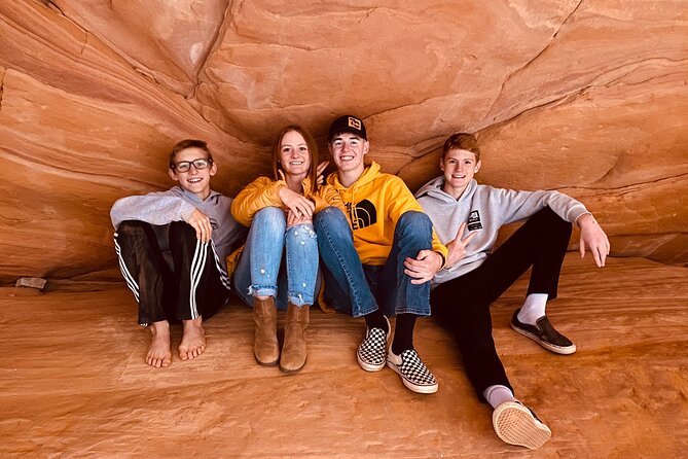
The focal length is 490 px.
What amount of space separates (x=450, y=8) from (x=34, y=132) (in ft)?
7.04

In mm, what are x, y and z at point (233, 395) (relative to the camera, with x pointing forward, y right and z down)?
(2066, -461, 695)

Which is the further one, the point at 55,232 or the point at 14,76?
the point at 55,232

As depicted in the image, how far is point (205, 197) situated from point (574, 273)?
2.33 m

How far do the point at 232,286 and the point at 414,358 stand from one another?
41.1 inches

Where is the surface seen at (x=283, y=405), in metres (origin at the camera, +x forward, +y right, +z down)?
(2.01, -0.25, 0.72)

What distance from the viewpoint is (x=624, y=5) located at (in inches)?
95.8

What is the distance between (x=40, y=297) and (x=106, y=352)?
831mm

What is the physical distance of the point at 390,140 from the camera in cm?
289

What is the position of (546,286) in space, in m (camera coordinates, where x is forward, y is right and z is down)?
(2.46, 1.01, 0.28)

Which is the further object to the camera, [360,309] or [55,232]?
[55,232]

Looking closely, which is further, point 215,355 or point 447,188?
point 447,188

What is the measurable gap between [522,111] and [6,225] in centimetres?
295

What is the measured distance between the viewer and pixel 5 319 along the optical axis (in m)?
2.62

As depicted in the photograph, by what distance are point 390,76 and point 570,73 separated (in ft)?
3.24

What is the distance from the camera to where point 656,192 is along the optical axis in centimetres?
312

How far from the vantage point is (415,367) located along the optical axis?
212 cm

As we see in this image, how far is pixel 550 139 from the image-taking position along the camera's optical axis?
2.83 meters

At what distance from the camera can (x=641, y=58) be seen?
2646 mm

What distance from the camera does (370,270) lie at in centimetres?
253

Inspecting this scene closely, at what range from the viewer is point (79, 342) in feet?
7.98
